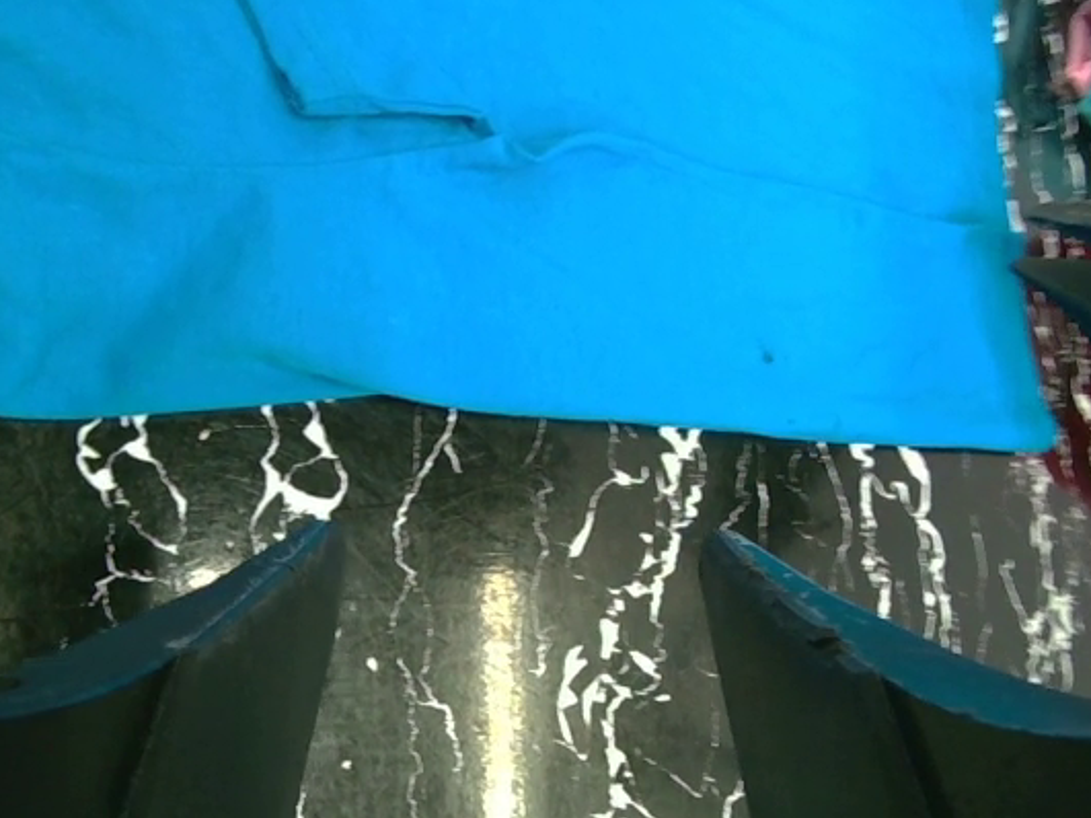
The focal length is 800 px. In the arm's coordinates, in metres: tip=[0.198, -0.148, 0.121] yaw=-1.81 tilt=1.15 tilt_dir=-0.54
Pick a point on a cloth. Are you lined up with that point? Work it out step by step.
Cloth: pixel (518, 181)
Where the gripper would land if lowered vertically: (324, 573)
Gap right in the picture ≈ 0.064 m
Gap up in the picture ≈ 0.146 m
Picture right, in the arm's axes = (cos(yaw), sin(yaw)) = (cos(-1.81), sin(-1.81)) = (-0.237, -0.972)
Picture up, in the arm's axes = (-sin(yaw), cos(yaw)) = (0.972, -0.237)
Move = gap right * picture right + gap up * picture up = 0.064 * (-0.237, -0.972) + 0.146 * (0.972, -0.237) = (0.127, -0.097) m
Goal = tip + move = (0.198, -0.148) + (0.127, -0.097) = (0.325, -0.245) m
Distance to move = sqrt(0.127^2 + (-0.097)^2) = 0.160 m
Lined up (within 0.02 m)? 0.160 >= 0.02, so no
